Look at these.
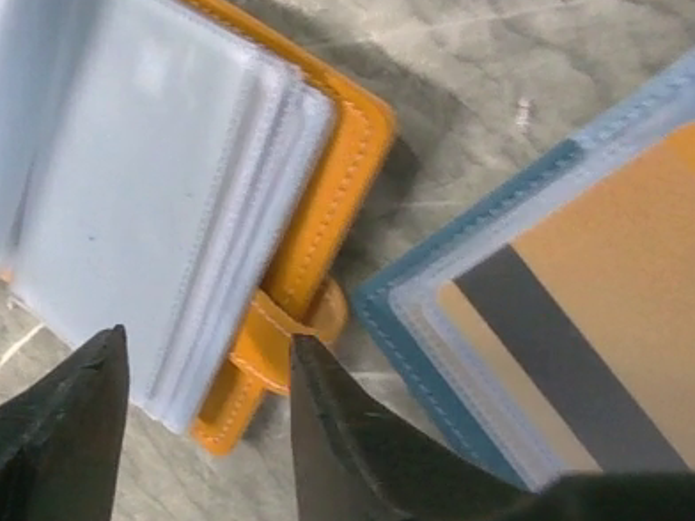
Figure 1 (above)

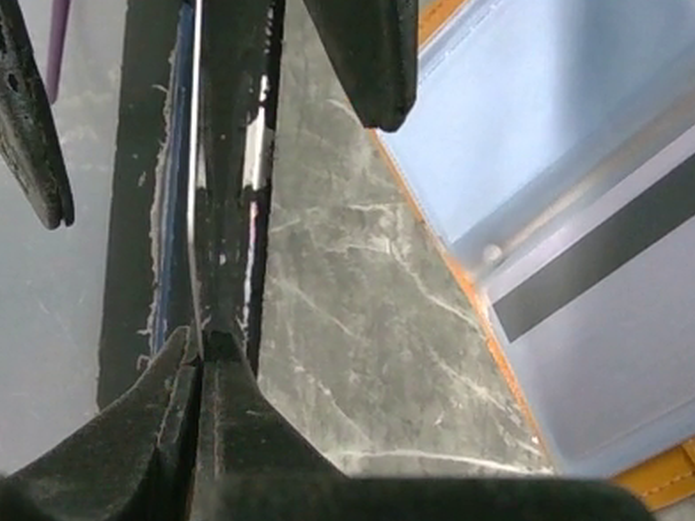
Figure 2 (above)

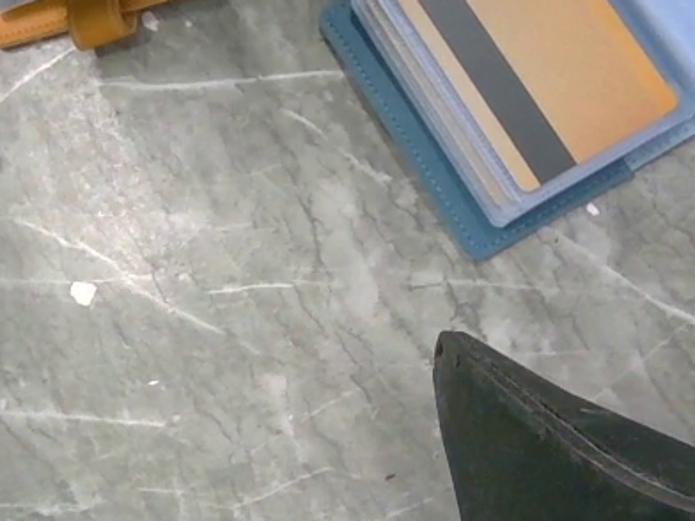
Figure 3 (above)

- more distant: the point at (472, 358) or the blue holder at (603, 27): blue holder at (603, 27)
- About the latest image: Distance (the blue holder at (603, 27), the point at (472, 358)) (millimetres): 163
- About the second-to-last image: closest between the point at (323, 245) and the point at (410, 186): point at (410, 186)
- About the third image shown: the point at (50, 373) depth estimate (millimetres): 282
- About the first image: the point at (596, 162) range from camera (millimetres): 138
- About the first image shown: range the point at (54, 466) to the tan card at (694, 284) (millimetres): 108
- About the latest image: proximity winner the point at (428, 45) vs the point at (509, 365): point at (509, 365)
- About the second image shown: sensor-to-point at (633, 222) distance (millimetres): 200
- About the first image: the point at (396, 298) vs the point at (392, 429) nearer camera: point at (392, 429)
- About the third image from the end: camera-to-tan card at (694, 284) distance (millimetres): 139
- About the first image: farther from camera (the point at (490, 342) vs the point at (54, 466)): point at (490, 342)
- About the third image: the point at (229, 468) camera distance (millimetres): 273
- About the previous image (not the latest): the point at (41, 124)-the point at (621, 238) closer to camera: point at (41, 124)
